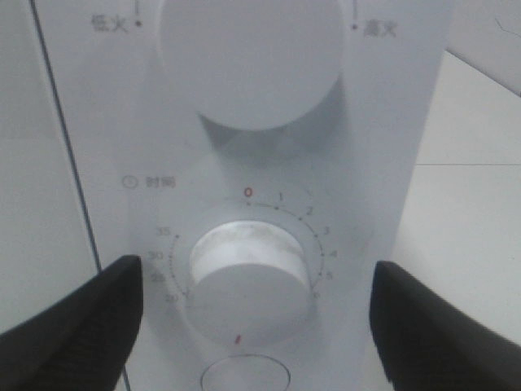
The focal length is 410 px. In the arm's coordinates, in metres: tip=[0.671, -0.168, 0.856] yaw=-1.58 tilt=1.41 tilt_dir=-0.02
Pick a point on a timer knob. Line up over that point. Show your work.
Timer knob: pixel (245, 257)
Spot straight below the gripper: (262, 286)
Error right in the image ≈ -0.006 m
Error up in the image ≈ -0.005 m (as if seen from straight overhead; perspective puts the point's pixel above the landing spot)
Image right, in the arm's axes = (cos(yaw), sin(yaw)) = (cos(-1.58), sin(-1.58)) = (-0.009, -1.000)
Image up, in the arm's axes = (-sin(yaw), cos(yaw)) = (1.000, -0.009)
Move = error right × image right + error up × image up = -0.006 × (-0.009, -1.000) + (-0.005) × (1.000, -0.009) = (-0.005, 0.006) m
Goal = tip + move = (0.671, -0.168) + (-0.005, 0.006) = (0.666, -0.162) m
Length of the move = √((-0.005)² + 0.006²) = 0.008 m
Lined up before moving (within 0.02 m)? 0.008 < 0.02, so yes
